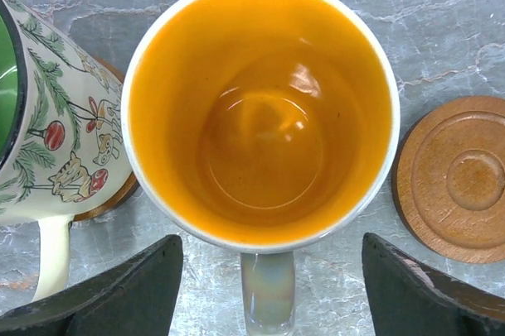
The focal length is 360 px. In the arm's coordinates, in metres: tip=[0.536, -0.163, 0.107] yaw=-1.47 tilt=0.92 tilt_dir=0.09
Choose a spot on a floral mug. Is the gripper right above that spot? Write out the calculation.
Floral mug: at (43, 139)
Spot straight below the gripper: (270, 242)
Gap right in the image ≈ -0.082 m
Gap up in the image ≈ 0.039 m
Image right, in the arm's axes = (cos(yaw), sin(yaw)) = (cos(-1.47), sin(-1.47)) = (0.101, -0.995)
Image up, in the arm's axes = (-sin(yaw), cos(yaw)) = (0.995, 0.101)
Move = gap right × image right + gap up × image up = -0.082 × (0.101, -0.995) + 0.039 × (0.995, 0.101) = (0.031, 0.086) m
Target = tip + move = (0.536, -0.163) + (0.031, 0.086) = (0.567, -0.077) m
Length of the move = √(0.031² + 0.086²) = 0.091 m
Lined up (within 0.02 m)? 0.091 ≥ 0.02, so no
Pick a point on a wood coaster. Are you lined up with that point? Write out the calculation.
Wood coaster: at (478, 175)
Spot straight below the gripper: (270, 242)
Gap right in the image ≈ 0.138 m
Gap up in the image ≈ 0.035 m
Image right, in the arm's axes = (cos(yaw), sin(yaw)) = (cos(-1.47), sin(-1.47)) = (0.101, -0.995)
Image up, in the arm's axes = (-sin(yaw), cos(yaw)) = (0.995, 0.101)
Move = gap right × image right + gap up × image up = 0.138 × (0.101, -0.995) + 0.035 × (0.995, 0.101) = (0.049, -0.134) m
Target = tip + move = (0.536, -0.163) + (0.049, -0.134) = (0.585, -0.297) m
Length of the move = √(0.049² + (-0.134)²) = 0.143 m
Lined up (within 0.02 m)? 0.143 ≥ 0.02, so no
